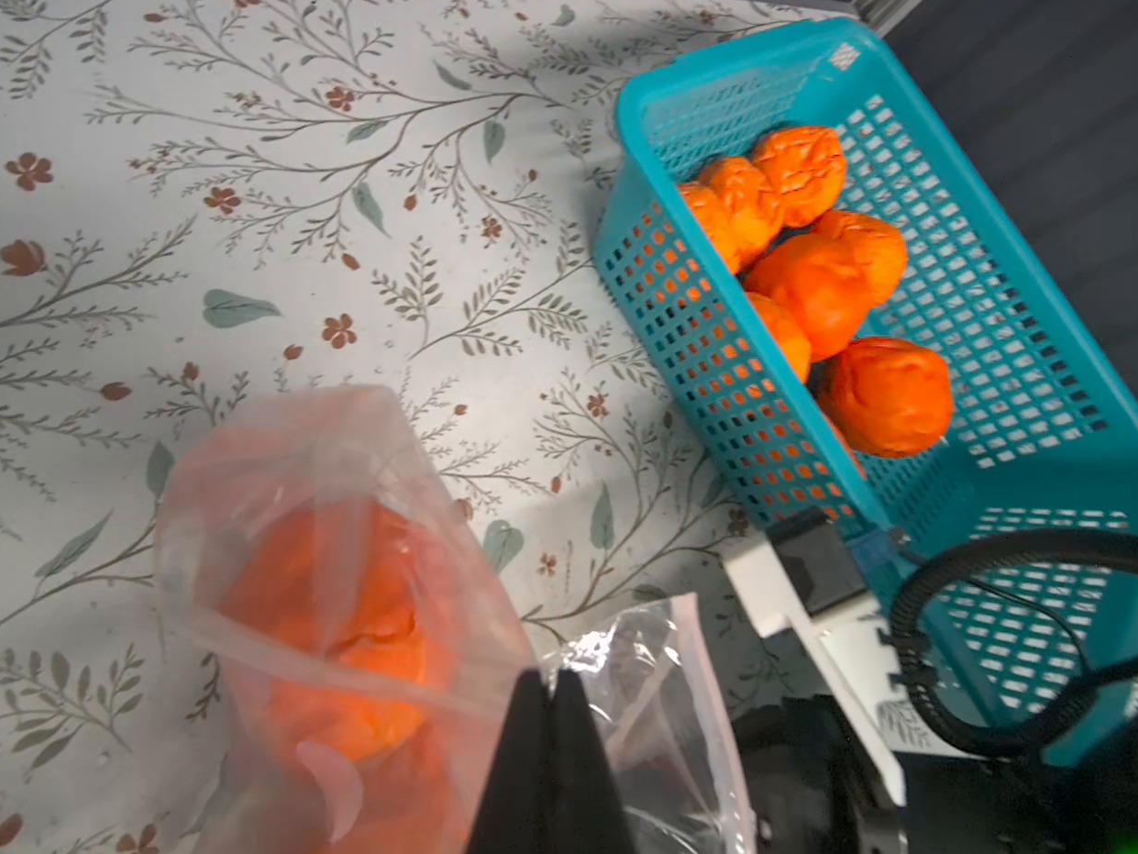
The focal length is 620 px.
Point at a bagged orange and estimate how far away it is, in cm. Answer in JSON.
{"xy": [866, 235], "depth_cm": 40.3}
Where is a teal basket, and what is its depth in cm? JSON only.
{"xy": [1049, 453], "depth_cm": 41.8}
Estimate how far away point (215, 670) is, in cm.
23.4
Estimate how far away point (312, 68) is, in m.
0.346
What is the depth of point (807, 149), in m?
0.418
